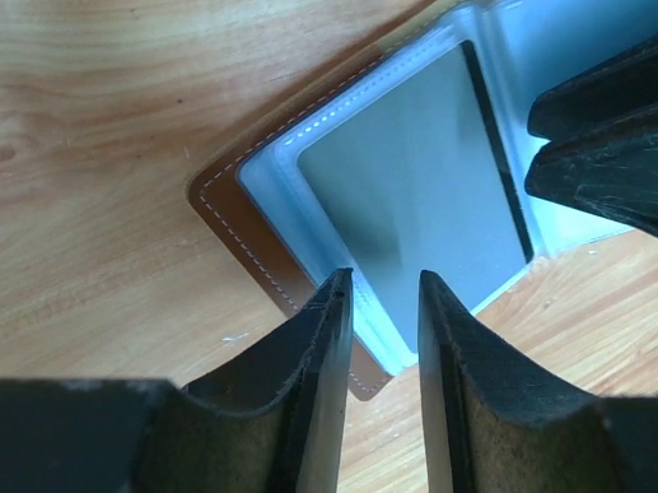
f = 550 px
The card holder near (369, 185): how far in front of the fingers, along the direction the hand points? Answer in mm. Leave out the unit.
15
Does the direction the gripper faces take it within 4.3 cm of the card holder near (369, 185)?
yes
